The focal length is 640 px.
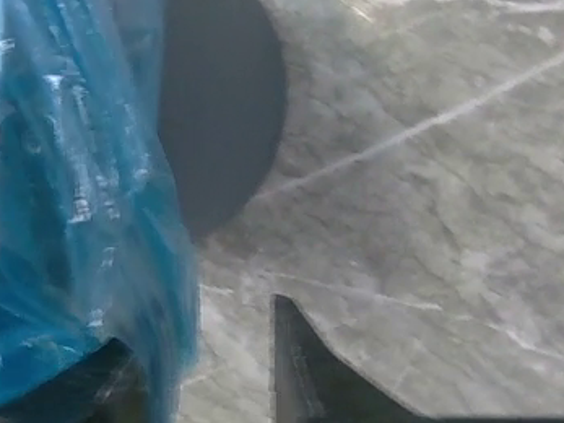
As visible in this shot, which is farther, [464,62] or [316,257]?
[316,257]

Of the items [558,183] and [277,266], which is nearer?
[558,183]

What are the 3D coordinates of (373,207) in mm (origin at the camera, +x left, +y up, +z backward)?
(-45, 2, -319)

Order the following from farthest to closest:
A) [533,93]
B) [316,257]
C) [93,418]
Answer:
[316,257] → [533,93] → [93,418]

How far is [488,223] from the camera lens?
309 mm

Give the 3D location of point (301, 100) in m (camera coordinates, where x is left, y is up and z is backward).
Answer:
(-0.009, 0.055, -0.321)

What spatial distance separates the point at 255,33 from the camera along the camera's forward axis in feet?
0.99

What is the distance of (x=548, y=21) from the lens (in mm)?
294

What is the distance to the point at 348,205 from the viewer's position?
1.054 ft

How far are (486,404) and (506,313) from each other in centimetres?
4.7

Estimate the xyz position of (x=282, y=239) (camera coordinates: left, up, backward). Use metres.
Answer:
(0.000, -0.015, -0.331)

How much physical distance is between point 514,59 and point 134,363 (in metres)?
0.25

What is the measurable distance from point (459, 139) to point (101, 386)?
25.0cm

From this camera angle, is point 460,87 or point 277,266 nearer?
point 460,87

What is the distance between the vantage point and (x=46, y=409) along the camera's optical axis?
8.1 cm

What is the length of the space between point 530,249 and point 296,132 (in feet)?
0.41

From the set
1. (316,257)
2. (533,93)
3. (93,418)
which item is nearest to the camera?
(93,418)

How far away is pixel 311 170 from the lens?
12.74 inches

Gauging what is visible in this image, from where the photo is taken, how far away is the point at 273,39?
0.32 m

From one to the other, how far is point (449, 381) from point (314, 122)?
0.476 feet

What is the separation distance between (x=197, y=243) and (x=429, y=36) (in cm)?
15.5

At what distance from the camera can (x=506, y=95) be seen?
0.30 metres

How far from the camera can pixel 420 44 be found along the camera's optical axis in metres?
0.31
